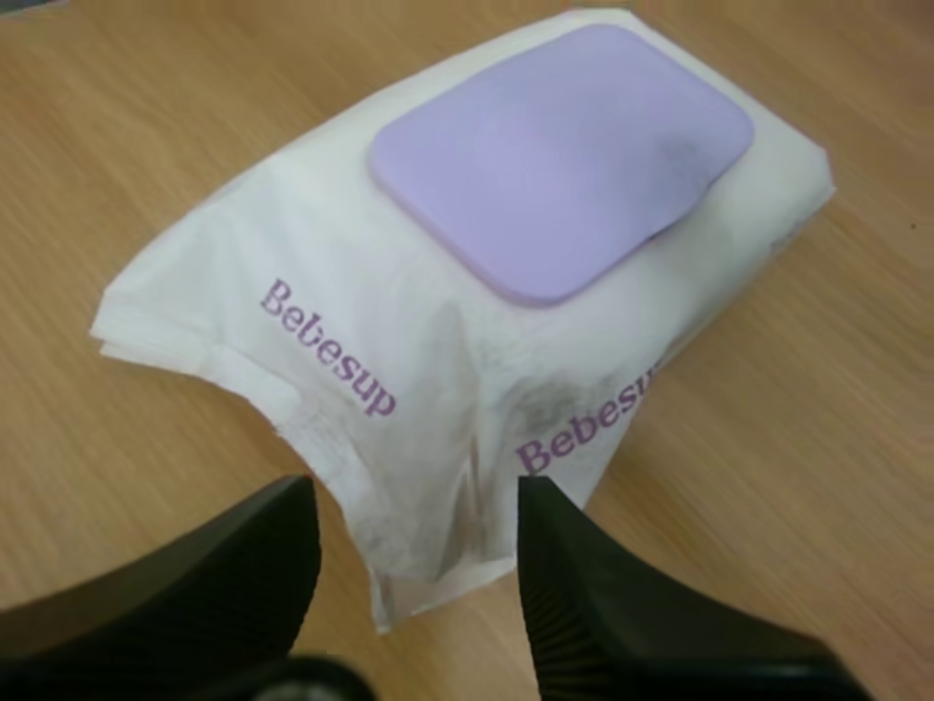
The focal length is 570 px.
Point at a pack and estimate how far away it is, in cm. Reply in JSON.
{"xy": [438, 364], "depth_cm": 12.8}
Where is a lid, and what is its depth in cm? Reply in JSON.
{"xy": [561, 155], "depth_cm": 14.9}
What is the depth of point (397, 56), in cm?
27.2
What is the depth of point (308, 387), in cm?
14.1
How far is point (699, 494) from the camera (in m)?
0.20
